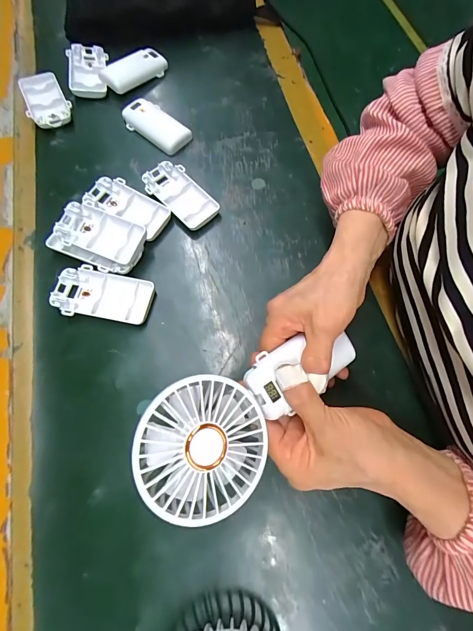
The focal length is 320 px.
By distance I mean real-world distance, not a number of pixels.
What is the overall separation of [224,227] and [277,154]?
0.426 feet

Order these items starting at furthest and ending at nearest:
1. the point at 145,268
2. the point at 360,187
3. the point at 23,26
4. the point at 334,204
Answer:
the point at 23,26 → the point at 145,268 → the point at 334,204 → the point at 360,187

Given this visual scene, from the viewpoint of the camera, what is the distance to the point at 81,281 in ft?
1.137

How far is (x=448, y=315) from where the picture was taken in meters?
0.209

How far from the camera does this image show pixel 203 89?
435 millimetres

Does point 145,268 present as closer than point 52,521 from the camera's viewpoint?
No

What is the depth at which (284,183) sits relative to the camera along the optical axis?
1.251ft

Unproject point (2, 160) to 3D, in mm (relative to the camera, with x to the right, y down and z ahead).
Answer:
(-288, -195, 401)

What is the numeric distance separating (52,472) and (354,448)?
9.72 inches

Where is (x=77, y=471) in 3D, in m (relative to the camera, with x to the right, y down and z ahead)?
(-0.131, 0.126, 0.301)

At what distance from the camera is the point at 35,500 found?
11.70 inches

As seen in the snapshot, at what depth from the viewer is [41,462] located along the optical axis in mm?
304

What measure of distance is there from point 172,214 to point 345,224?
19.4cm

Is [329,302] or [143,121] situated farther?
[143,121]

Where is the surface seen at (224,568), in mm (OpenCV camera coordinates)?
(-7, 197, 288)

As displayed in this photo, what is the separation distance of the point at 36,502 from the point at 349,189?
36.4 cm

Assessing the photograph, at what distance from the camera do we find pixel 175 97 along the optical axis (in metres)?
0.427

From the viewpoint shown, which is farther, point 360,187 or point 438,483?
point 360,187

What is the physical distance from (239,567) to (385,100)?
43.0cm

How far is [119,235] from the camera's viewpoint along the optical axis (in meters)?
0.340

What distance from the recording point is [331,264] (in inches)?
9.80

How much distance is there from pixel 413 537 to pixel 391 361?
13.8cm

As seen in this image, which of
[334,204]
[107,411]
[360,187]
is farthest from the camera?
[107,411]
